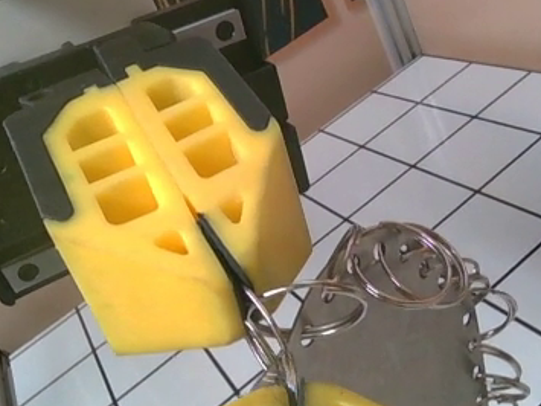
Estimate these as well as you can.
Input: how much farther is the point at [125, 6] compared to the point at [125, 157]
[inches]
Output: 2 inches
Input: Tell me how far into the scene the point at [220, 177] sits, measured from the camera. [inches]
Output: 5 inches
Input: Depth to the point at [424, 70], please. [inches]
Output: 33 inches
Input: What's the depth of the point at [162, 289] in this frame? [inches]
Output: 4 inches
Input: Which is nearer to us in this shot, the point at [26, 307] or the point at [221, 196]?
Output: the point at [221, 196]
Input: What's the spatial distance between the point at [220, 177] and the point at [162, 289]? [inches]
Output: 1 inch
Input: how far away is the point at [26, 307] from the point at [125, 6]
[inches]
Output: 28 inches
